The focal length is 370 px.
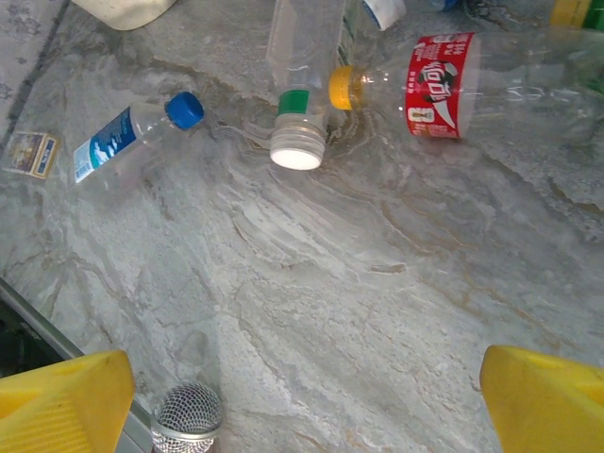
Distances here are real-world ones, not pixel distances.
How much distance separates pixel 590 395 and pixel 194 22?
48.1cm

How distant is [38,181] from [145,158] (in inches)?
8.49

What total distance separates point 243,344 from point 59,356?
0.817 feet

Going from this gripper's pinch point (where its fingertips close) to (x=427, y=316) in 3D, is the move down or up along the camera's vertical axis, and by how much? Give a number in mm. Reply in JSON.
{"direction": "down", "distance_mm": 23}

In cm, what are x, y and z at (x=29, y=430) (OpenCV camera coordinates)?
(-4.6, 3.4, 6.2)

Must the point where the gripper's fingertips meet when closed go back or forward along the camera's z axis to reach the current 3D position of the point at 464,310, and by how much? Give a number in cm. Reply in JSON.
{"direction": "forward", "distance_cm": 13.6}

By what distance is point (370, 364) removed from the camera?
0.813ft

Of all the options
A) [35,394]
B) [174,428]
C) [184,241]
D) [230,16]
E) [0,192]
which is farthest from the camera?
[0,192]

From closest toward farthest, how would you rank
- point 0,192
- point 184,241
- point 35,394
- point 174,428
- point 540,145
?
point 35,394 < point 540,145 < point 174,428 < point 184,241 < point 0,192

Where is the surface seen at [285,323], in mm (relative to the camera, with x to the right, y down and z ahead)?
(-14, 74, 284)

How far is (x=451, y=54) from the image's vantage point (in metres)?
0.20

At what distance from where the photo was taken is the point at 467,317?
227 millimetres

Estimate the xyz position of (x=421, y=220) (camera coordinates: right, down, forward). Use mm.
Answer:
(81, -5, 254)

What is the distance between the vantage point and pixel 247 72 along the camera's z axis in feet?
1.20

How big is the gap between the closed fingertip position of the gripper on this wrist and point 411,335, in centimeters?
16.6

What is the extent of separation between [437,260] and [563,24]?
0.497ft

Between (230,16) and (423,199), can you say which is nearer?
(423,199)

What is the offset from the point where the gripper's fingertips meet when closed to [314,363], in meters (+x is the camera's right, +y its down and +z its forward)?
(0.007, 0.064, 0.172)

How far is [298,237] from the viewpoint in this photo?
0.30 m

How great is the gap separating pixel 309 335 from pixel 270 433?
7.7 cm

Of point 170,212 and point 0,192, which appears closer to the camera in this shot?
point 170,212

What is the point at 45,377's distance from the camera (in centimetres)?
7.5

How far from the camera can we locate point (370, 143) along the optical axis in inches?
11.22

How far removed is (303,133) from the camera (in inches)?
10.37

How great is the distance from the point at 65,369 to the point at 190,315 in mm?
258

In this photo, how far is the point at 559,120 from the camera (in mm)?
192

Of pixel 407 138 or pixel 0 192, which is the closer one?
pixel 407 138
